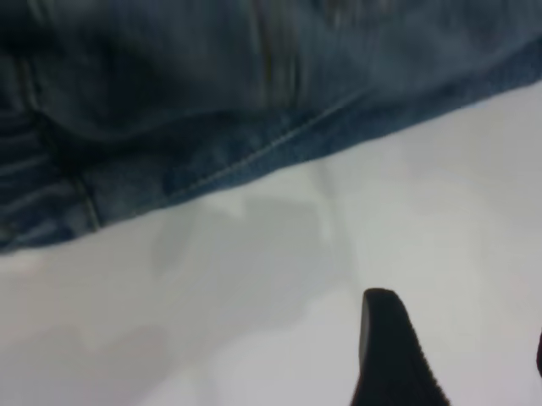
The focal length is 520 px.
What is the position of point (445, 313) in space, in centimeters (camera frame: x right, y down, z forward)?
(6.8, 4.2, 21.2)

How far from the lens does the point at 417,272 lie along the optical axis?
206mm

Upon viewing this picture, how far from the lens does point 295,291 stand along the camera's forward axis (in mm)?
193

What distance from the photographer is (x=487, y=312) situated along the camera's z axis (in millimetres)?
218

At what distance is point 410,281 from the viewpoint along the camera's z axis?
20.6cm

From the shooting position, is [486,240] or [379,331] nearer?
[379,331]

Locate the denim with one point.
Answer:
(212, 111)

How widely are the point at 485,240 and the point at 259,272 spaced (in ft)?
0.317

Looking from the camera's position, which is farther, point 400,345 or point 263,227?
point 263,227

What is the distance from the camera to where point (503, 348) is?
22.0 cm

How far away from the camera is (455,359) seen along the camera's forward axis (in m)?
0.214

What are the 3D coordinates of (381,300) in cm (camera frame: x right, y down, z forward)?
(2.4, 2.1, 11.8)

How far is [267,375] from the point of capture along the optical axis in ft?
0.628

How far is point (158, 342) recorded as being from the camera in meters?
0.180

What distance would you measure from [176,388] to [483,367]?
126 millimetres

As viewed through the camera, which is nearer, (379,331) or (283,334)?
(379,331)

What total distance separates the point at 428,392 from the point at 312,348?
116mm

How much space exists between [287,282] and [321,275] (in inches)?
0.53
